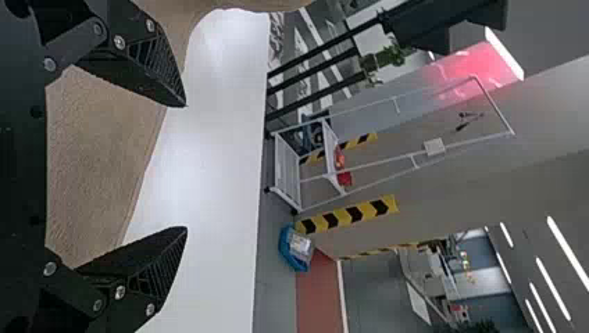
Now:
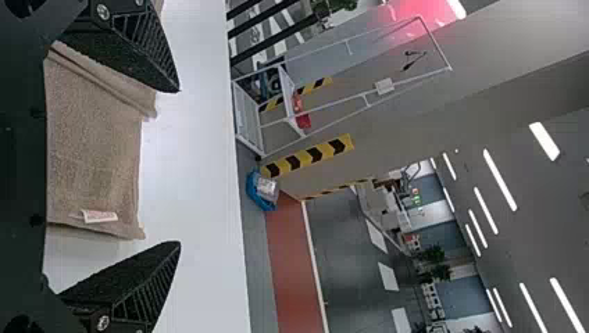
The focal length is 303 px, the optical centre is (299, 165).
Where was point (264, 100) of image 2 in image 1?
[306, 152]
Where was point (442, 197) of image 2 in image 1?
[495, 264]
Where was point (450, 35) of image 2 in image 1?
[510, 97]
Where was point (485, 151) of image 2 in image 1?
[549, 219]
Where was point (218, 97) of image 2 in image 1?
[245, 177]
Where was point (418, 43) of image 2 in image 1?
[474, 104]
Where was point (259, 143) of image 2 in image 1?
[296, 198]
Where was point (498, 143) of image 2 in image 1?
[567, 214]
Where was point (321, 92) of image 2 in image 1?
[365, 149]
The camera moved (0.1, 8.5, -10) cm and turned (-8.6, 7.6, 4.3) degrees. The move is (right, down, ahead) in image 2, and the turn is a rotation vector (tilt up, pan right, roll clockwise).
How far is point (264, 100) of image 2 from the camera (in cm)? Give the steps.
In image 1: (306, 152)
Lens distortion: small
Without the rotation = (306, 152) rotated by (8.6, -7.6, -4.3) degrees = (263, 107)
Disparity in y = 107 - 100 = 7 px, too small to triangulate
Depth ≈ 286.9 cm
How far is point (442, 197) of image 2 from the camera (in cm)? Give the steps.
In image 1: (495, 264)
Lens distortion: small
Without the rotation = (495, 264) rotated by (8.6, -7.6, -4.3) degrees = (442, 199)
Disparity in y = 199 - 197 = 2 px, too small to triangulate
Depth ≈ 1258.2 cm
